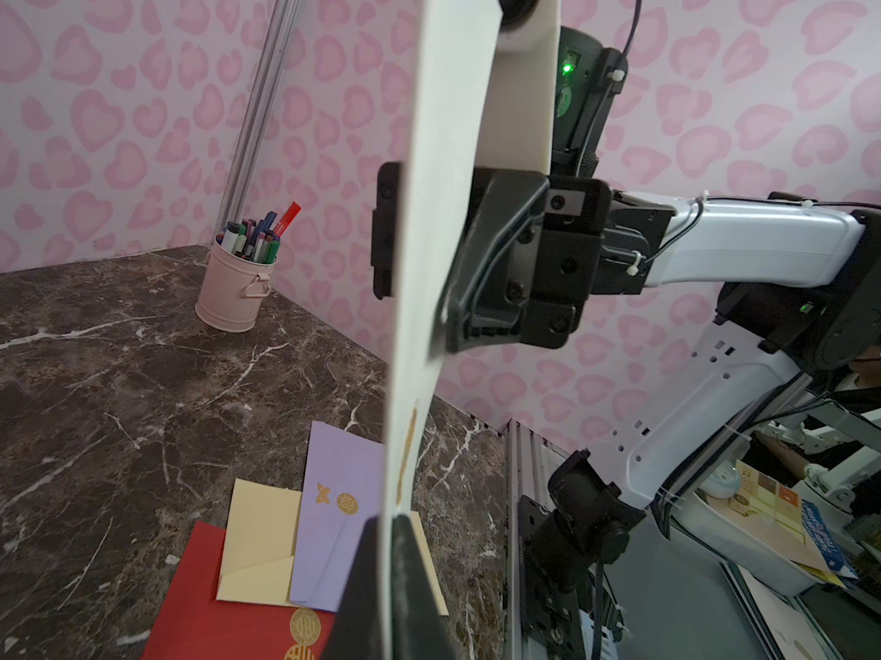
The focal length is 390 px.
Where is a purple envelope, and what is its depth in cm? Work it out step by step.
Position in the image: (344, 471)
Opposite edges: (326, 610), (351, 433)
Size in the image = √((351 − 326)² + (610 − 433)²) = 179 px
Actual size ≈ 20.7 cm
Distance from the camera = focal length × actual size ÷ size in the image = 390 × 20.7 ÷ 179 = 45.1 cm
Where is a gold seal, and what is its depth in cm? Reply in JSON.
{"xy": [348, 504], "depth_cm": 43.2}
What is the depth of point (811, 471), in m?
1.04
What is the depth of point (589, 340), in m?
0.72
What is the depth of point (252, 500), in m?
0.38
